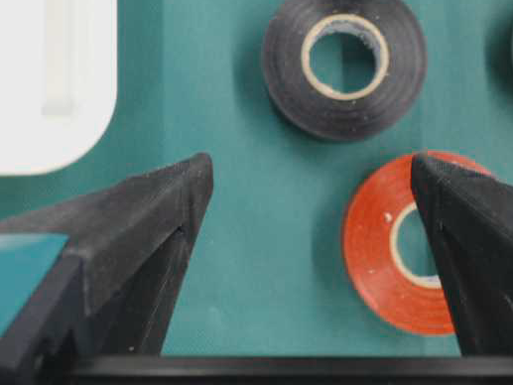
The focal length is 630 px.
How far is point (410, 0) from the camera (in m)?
0.287
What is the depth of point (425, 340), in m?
0.270
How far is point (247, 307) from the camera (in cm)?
26.8
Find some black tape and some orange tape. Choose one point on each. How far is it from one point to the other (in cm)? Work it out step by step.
Black tape: at (334, 119), depth: about 26.1 cm
Orange tape: at (410, 301), depth: about 25.4 cm
Difference across the image: about 7.9 cm
Depth difference = 26.1 - 25.4 = 0.7 cm
Straight-line distance = sqrt(difference across the image^2 + depth difference^2) = sqrt(7.9^2 + 0.7^2) = 7.9 cm
